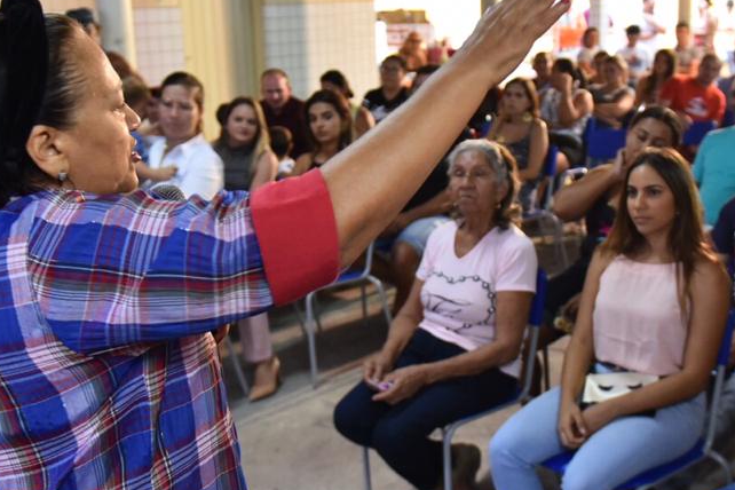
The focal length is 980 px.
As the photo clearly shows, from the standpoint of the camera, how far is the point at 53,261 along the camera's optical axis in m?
0.94

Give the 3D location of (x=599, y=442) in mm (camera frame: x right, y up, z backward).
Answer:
(643, -547, -2676)

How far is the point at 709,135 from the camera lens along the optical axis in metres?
4.58

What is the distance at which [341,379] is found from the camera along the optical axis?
4628 mm

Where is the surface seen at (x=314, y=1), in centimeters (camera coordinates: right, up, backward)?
(-46, 217, -879)

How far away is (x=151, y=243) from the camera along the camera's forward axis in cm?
91

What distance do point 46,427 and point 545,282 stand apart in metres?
2.53

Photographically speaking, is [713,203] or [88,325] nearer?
[88,325]

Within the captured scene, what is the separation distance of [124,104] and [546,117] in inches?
248

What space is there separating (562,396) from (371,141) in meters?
2.07

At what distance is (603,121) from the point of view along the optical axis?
6504 millimetres

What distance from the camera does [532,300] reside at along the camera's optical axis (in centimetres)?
324

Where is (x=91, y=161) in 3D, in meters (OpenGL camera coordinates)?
(-0.29, 0.09, -1.05)

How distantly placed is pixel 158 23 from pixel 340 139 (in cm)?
303

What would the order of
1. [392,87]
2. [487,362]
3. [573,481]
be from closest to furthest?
1. [573,481]
2. [487,362]
3. [392,87]

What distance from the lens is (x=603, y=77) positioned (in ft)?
25.1

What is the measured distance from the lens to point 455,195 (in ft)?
10.8

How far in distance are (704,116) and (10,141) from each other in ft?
20.9

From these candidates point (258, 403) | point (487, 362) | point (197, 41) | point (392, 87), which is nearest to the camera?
point (487, 362)

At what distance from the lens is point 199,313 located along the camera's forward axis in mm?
922

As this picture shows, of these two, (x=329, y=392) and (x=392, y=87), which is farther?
(x=392, y=87)

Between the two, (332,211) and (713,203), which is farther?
(713,203)

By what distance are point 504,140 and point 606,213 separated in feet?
5.13
